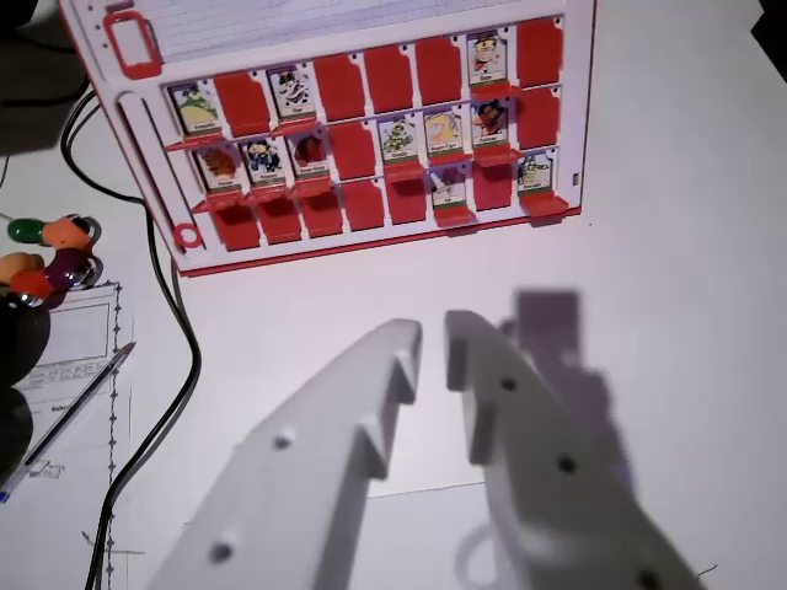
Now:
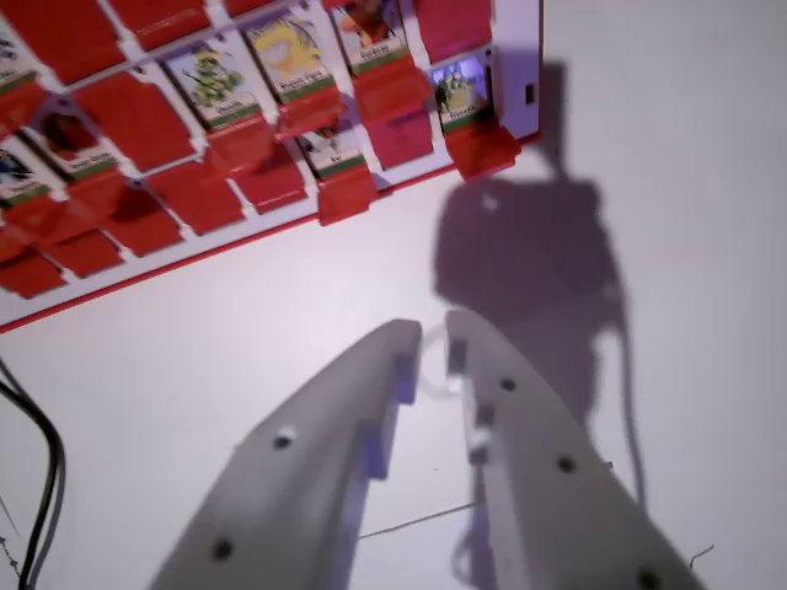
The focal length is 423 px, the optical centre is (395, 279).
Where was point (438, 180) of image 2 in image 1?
[509, 228]
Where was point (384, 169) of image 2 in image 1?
[477, 210]
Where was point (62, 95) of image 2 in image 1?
[322, 126]
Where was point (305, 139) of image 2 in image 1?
[434, 183]
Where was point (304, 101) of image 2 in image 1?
[441, 158]
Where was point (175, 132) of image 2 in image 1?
[369, 160]
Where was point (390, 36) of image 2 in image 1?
[498, 132]
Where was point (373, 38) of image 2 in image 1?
[488, 132]
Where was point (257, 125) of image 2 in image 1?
[414, 165]
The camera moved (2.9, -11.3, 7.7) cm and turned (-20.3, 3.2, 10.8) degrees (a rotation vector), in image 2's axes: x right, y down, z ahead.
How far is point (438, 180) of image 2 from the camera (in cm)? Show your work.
In image 1: (509, 228)
Lens distortion: small
With the camera's turn undone = (509, 228) rotated by (20.3, -3.2, -10.8) degrees = (468, 43)
Shift in y = 43 - 180 = -137 px
Pixels from centre = 43 - 279 = -236 px
Depth = (focal length * move down - pixels from centre * move ahead) / shift = (423 * (-11.3) - (-236) * 7.7) / (-137) = (-4779.9 - (-1817.2)) / (-137) = -2962.7 / (-137) = 21.6 cm
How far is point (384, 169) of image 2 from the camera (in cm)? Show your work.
In image 1: (477, 210)
Lens distortion: small
With the camera's turn undone = (477, 210) rotated by (20.3, -3.2, -10.8) degrees = (431, 27)
Shift in y = 27 - 169 = -142 px
Pixels from centre = 27 - 279 = -252 px
Depth = (focal length * move down - pixels from centre * move ahead) / shift = (423 * (-11.3) - (-252) * 7.7) / (-142) = (-4779.9 - (-1940.4)) / (-142) = -2839.5 / (-142) = 20.0 cm
